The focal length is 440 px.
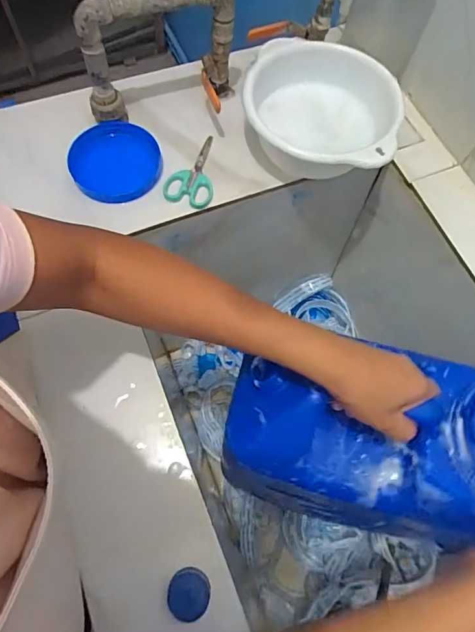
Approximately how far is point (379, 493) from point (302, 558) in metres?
0.435

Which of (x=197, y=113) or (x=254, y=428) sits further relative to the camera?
(x=197, y=113)

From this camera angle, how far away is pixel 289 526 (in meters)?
0.807

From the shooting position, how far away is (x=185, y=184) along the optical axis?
57.7 cm

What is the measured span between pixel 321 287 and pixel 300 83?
38.8 cm

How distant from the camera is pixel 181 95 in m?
0.639

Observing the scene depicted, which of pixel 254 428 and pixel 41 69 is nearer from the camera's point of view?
pixel 254 428

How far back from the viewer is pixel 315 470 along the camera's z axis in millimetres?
433

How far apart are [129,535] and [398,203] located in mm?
558

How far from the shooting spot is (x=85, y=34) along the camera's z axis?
47.9 centimetres

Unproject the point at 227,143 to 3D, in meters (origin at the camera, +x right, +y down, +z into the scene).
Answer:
(-0.015, -0.248, 0.619)

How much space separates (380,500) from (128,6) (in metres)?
0.584

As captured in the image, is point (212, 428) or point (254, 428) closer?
point (254, 428)

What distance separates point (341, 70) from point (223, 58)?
6.42 inches

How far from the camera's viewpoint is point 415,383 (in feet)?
1.224

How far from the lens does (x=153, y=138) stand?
58.8 centimetres

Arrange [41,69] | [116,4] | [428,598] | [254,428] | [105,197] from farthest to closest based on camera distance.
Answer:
[41,69], [105,197], [116,4], [254,428], [428,598]

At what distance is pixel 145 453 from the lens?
18.49 inches

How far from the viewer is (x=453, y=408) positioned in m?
0.421

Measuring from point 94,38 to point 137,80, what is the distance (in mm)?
164

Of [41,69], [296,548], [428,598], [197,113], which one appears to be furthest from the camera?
[41,69]

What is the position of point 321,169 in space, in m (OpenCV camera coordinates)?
(0.110, -0.194, 0.576)

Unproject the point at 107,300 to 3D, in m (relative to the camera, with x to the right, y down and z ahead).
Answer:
(-0.102, -0.013, 0.343)
